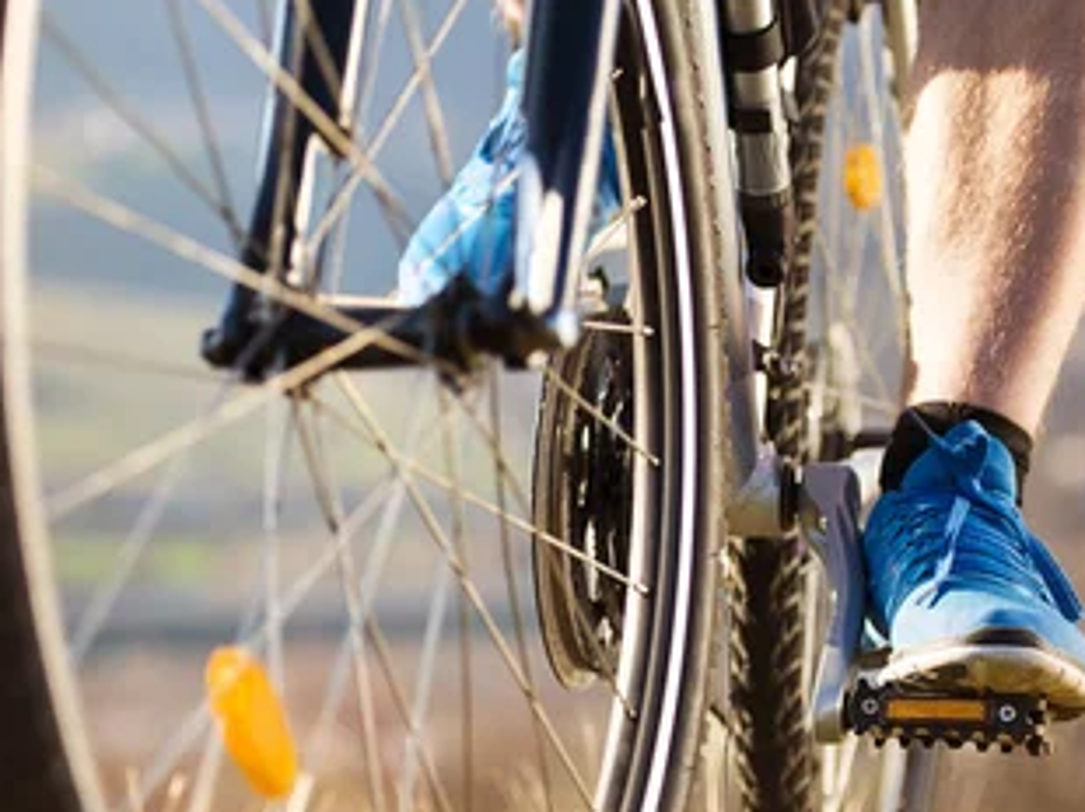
> How far do you reckon the shoe sole at <995, 673> is from the bicycle spoke at <474, 600>, in feet? Round it. Number only.
1
> 0.2 feet wide hole, the blue sneaker at <971, 582> pass or not
Return a boolean.
false
